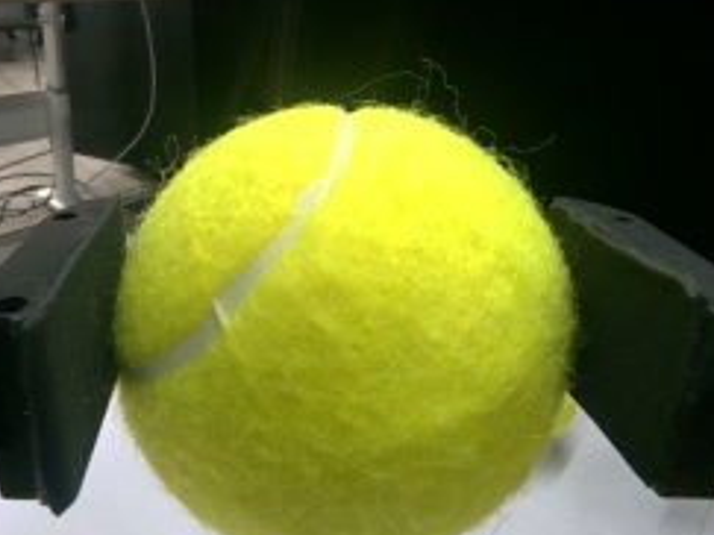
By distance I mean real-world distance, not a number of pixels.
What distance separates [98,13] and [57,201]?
0.607m

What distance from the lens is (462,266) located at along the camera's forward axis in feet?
0.274

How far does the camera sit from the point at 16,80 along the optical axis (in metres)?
3.235

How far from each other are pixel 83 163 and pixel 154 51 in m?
0.713

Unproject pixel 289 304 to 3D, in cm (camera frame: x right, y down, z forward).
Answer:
(-0.9, 0.5, 7.9)

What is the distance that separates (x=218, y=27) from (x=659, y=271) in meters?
1.801

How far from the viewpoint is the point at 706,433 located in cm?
8.5

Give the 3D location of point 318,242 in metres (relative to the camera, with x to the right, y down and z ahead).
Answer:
(-0.005, -0.003, 0.080)

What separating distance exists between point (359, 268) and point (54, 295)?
3.9 centimetres

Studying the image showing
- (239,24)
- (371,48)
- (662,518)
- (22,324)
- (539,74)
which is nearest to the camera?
(22,324)

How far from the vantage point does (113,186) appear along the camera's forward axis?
225.5 cm

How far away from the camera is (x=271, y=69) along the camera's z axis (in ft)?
5.337

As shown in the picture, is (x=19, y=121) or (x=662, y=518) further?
(x=19, y=121)

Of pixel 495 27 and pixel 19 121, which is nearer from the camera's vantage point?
pixel 495 27

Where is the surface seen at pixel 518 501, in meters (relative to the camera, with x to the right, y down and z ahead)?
(0.101, 0.147, 0.406)

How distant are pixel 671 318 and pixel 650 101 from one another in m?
0.961

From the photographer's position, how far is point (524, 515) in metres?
0.395

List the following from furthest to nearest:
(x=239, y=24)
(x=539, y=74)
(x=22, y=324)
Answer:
1. (x=239, y=24)
2. (x=539, y=74)
3. (x=22, y=324)

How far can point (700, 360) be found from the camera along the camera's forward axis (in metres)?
0.081

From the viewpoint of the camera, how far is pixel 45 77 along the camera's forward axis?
73.02 inches

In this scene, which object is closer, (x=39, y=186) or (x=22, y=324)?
(x=22, y=324)

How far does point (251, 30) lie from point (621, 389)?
5.624 ft

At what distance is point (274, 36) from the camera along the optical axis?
62.96 inches
